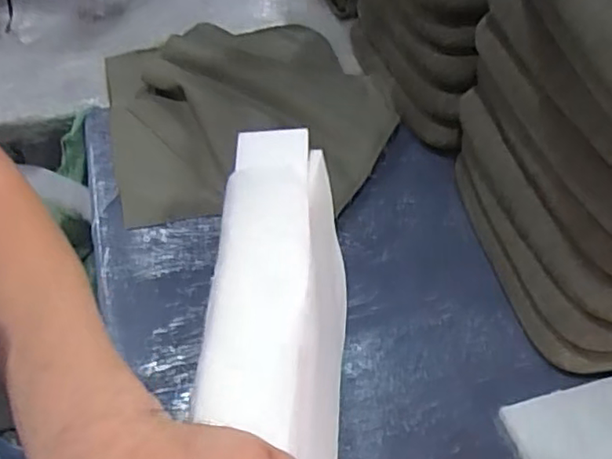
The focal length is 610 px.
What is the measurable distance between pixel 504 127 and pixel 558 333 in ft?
0.989

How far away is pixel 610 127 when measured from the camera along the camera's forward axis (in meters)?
0.650

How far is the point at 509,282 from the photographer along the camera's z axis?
91.8 cm

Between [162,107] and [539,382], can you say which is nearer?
[539,382]

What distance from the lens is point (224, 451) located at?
0.991 ft

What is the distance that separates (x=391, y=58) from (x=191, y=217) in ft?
1.597

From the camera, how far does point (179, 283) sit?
3.057ft

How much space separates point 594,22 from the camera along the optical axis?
1.954 feet

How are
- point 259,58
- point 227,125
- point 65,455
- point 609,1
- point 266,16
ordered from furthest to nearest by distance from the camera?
point 266,16 → point 259,58 → point 227,125 → point 609,1 → point 65,455

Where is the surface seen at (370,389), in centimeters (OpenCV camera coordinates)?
(8.9, 22.1, 83.6)

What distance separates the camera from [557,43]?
2.328ft

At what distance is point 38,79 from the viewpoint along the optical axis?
4.118 ft

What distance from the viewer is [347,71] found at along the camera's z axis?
1.317 meters

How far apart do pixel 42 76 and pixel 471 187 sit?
87.4 cm

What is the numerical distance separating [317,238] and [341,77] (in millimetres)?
853

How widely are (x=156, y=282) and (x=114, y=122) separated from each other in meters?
0.389

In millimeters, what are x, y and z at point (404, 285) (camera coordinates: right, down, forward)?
(153, 87, 947)

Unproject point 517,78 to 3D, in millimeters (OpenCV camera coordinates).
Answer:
(288, -205, 833)

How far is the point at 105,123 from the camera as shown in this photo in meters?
1.165

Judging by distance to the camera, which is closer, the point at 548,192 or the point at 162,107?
the point at 548,192

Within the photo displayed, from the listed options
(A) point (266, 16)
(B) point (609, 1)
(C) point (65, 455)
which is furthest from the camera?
(A) point (266, 16)

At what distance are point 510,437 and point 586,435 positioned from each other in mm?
97

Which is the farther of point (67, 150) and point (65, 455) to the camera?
point (67, 150)
